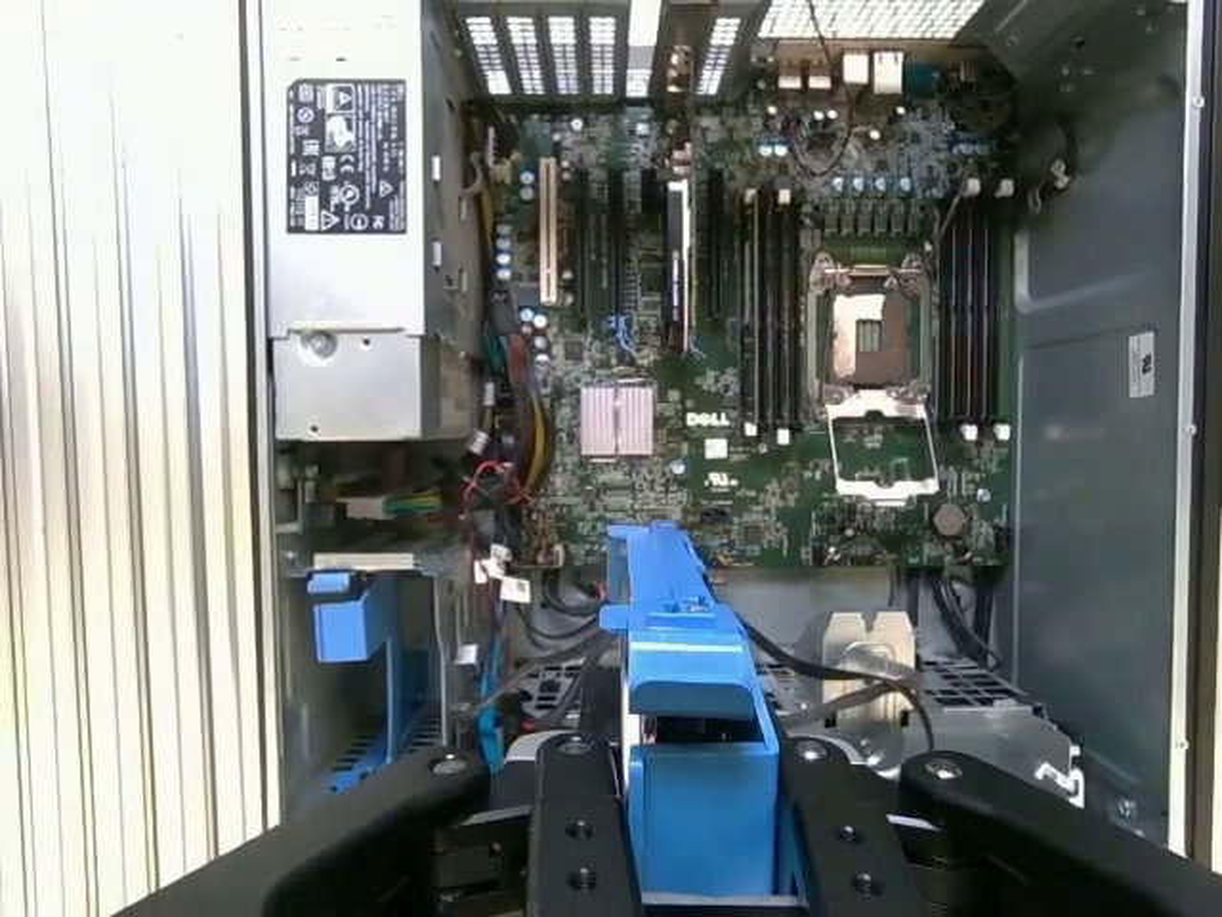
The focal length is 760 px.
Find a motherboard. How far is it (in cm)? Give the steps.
Position in the image: (757, 287)
Opposite edges: (749, 98), (760, 564)
Size in the image = √((760 − 749)² + (564 − 98)²) = 466 px
Physical size ≈ 28.8 cm
Distance from the camera = focal length × physical size / size in the image = 760 × 28.8 / 466 = 47.0 cm
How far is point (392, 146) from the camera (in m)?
0.32
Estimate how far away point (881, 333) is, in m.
0.47
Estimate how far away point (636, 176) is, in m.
0.47
